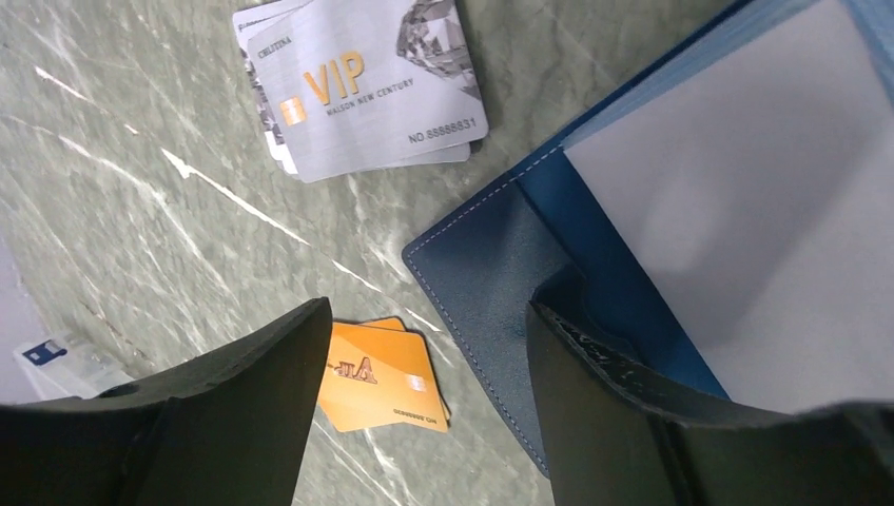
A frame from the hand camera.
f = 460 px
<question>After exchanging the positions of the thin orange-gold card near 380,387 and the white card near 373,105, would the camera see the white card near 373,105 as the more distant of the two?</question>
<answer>yes</answer>
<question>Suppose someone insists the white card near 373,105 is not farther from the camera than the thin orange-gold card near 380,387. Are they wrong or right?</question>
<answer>right</answer>
